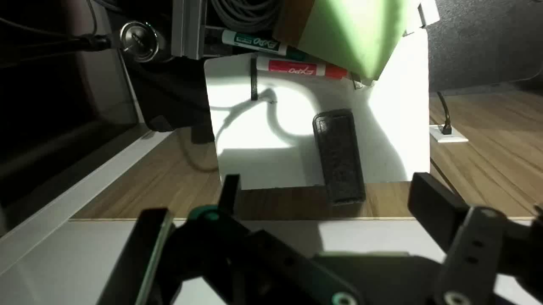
What's the distance between pixel [52, 220] and the red marker at [297, 67], in cm? Leave out the unit.
Answer:
78.6
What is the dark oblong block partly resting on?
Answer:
A white board or sheet
Using depth, how far is the point at [500, 139] from pixel [529, 240], in cm? Leave out the unit.
Answer:
97.7
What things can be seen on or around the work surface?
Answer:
Markers, a dark oblong block, a white sheet or board, a pale green sheet, cables, gripper parts
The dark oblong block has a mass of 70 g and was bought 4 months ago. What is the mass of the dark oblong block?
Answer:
The dark oblong block has a mass of 70 g.
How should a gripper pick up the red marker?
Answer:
Grip gently around the middle of its barrel
Depth of pixel [200, 23] minus depth of pixel [315, 293], in cm? Leave out the unit.
Answer:
33.3
Depth to the point at [500, 139], please. Report lengths in cm. Leave out the unit.
Answer:
90.0
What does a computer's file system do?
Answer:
It organizes how files are stored and found on a drive.
